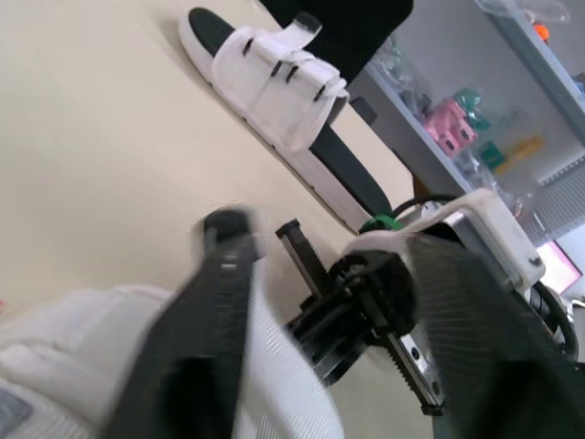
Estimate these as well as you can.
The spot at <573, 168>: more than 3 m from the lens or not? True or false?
false
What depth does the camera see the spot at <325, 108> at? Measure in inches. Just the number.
12.6
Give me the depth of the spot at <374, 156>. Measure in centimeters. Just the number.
57.1
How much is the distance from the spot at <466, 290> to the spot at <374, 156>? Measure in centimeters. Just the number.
51.8
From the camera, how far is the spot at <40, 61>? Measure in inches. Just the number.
8.1
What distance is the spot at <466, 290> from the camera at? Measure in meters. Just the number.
0.073
